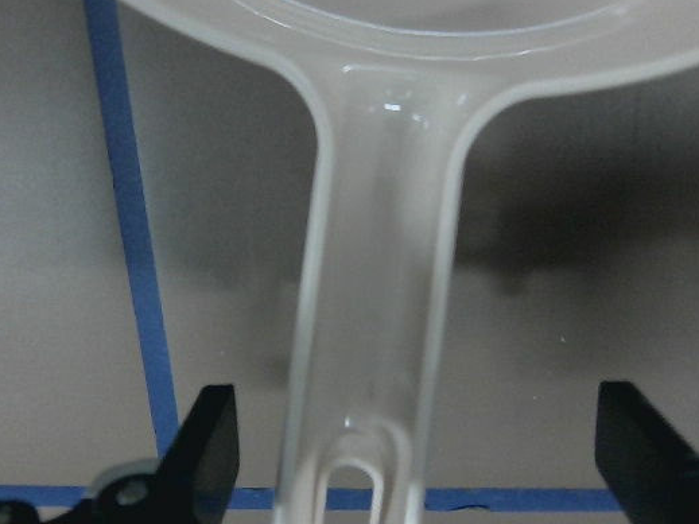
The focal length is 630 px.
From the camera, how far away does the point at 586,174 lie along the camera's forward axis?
19.0 cm

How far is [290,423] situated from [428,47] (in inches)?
4.24

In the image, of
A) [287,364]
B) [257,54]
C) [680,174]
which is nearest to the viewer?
[257,54]

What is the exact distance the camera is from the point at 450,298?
8.15 inches

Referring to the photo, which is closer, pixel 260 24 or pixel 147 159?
pixel 260 24

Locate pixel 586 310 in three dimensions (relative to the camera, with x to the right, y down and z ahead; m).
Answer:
(0.078, 0.016, 0.205)

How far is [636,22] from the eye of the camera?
0.551 ft

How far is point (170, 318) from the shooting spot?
0.22m

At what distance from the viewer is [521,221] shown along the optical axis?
19.7 centimetres

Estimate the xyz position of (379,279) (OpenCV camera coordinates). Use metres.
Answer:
(0.008, 0.005, 0.165)

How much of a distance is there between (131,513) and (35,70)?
15.2 centimetres

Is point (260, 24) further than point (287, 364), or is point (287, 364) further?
point (287, 364)

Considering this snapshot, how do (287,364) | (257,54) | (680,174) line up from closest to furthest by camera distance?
1. (257,54)
2. (680,174)
3. (287,364)

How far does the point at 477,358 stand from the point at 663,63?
0.353ft

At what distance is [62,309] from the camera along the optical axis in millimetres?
220

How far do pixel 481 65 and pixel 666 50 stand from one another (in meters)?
0.05

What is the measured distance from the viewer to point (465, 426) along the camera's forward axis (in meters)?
0.22

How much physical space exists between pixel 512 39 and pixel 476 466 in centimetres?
14.6

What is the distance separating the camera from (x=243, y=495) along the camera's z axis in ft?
0.79

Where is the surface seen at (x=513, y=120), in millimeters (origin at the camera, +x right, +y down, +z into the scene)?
(49, -43, 187)

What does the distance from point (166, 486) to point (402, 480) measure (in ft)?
0.26

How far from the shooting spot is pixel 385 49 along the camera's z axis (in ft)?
0.55

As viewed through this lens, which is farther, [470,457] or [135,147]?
[470,457]
